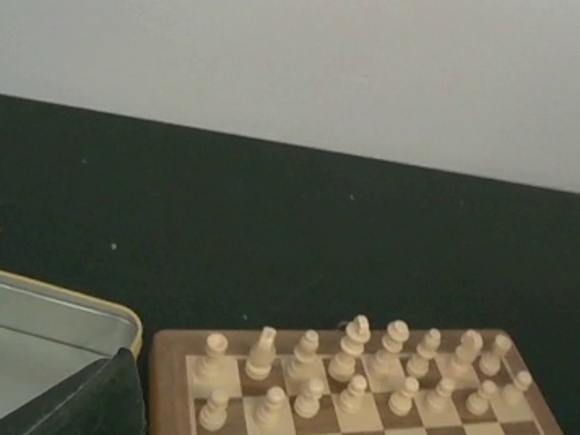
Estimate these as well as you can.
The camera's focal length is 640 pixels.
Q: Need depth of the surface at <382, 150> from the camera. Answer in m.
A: Approximately 0.760 m
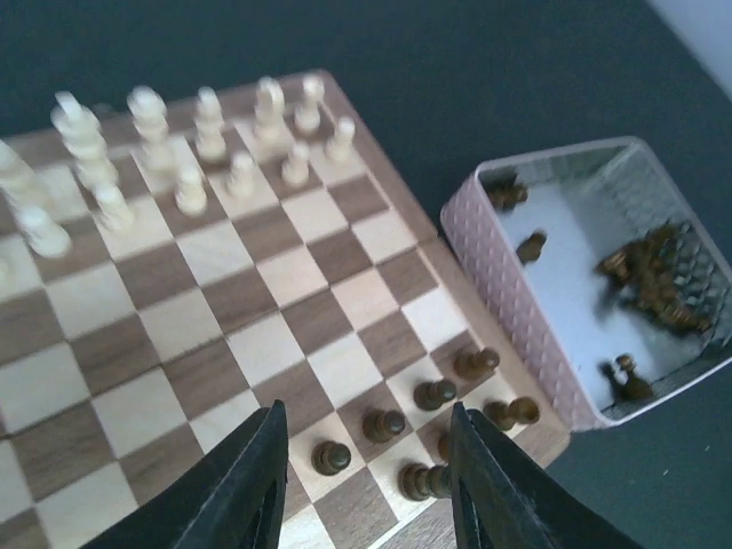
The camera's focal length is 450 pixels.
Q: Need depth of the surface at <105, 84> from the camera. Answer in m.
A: Approximately 0.284 m
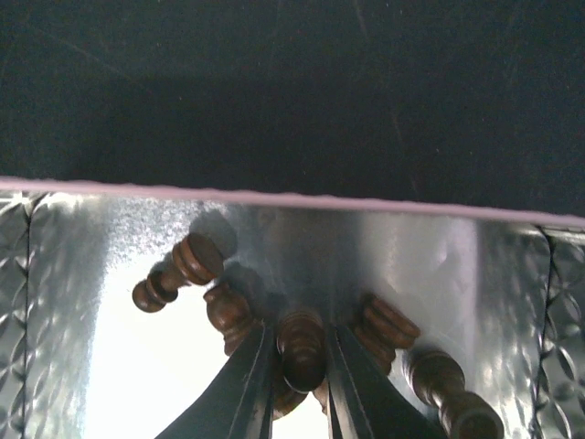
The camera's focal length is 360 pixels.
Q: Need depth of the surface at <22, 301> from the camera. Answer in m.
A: Approximately 0.114 m
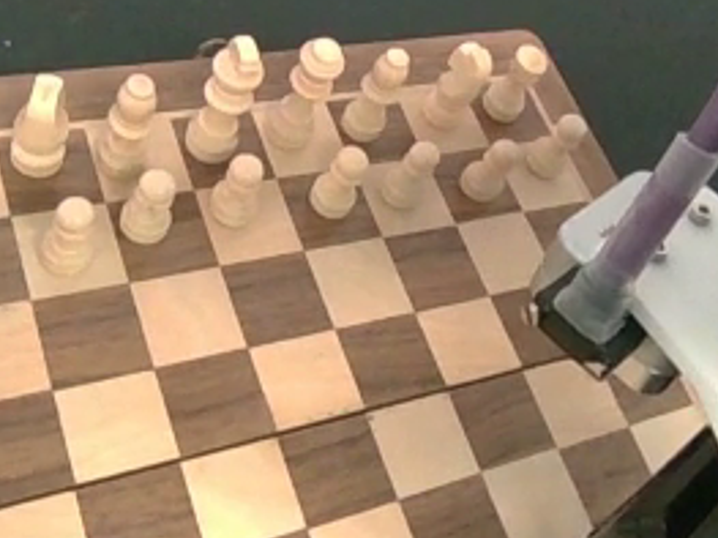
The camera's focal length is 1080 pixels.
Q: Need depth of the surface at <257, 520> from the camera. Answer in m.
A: Approximately 0.316 m
